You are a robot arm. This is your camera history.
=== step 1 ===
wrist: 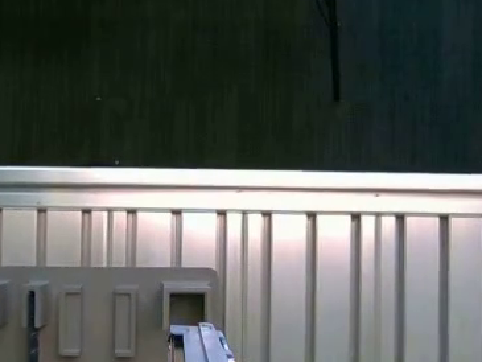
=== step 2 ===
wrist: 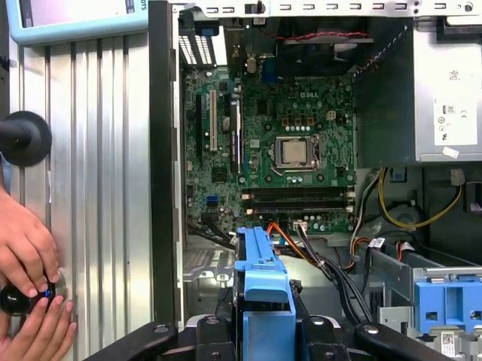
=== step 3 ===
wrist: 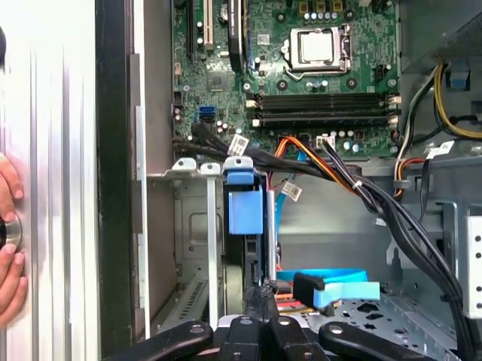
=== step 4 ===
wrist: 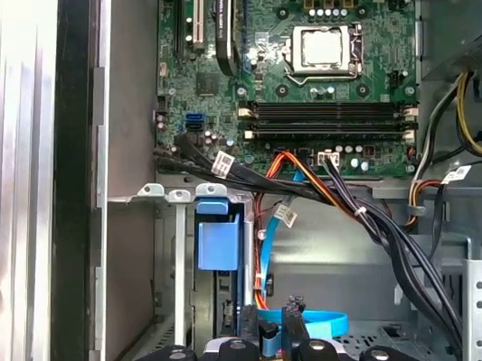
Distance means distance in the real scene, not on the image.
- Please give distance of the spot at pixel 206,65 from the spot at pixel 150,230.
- approximately 16.7 cm
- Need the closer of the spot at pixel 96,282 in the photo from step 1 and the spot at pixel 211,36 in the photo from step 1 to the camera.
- the spot at pixel 96,282 in the photo from step 1
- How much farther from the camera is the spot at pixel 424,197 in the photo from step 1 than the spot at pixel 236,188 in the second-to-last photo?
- 30.2 cm
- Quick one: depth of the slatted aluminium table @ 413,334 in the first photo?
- approximately 47.3 cm
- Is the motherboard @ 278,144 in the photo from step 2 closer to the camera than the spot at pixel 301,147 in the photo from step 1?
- yes
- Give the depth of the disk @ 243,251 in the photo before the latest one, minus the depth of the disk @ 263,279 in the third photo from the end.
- 6.8 cm
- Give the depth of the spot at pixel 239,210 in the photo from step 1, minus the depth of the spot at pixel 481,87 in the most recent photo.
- 13.6 cm
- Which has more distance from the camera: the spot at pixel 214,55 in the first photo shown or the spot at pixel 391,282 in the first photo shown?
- the spot at pixel 214,55 in the first photo shown
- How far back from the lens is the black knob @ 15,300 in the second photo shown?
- approximately 39.6 cm
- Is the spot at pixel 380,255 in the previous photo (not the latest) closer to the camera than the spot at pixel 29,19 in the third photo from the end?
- yes
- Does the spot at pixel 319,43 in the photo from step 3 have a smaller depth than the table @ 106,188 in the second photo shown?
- yes
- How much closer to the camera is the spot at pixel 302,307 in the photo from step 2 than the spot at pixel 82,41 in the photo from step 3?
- 22.6 cm
